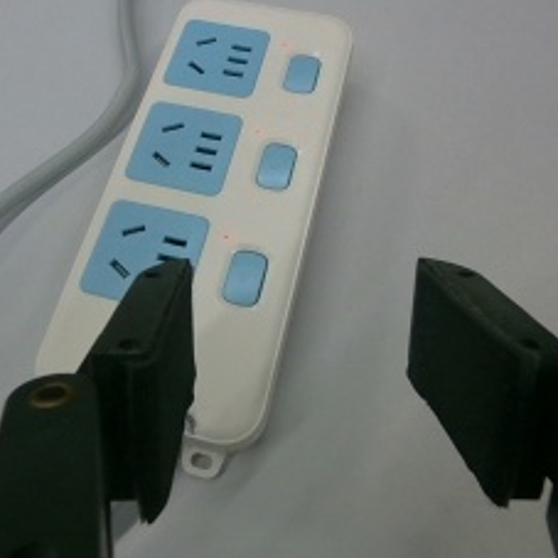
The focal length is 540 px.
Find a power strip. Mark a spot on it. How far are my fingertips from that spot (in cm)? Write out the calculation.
Where the fingertips would meet: pixel (306, 298), depth ≈ 11.4 cm
Power strip: pixel (212, 192), depth ≈ 17.9 cm
Ahead = object depth − fingertip depth = 17.9 − 11.4 = 6.5 cm
Right of the fingertips ≈ -2.6 cm
Down from the fingertips ≈ -3.1 cm
Total distance = √(ahead² + right² + down²) = √(6.5² + (-2.6)² + (-3.1)²) = 7.7 cm
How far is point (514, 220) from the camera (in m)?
0.209
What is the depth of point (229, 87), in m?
0.198
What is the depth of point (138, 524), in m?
0.168
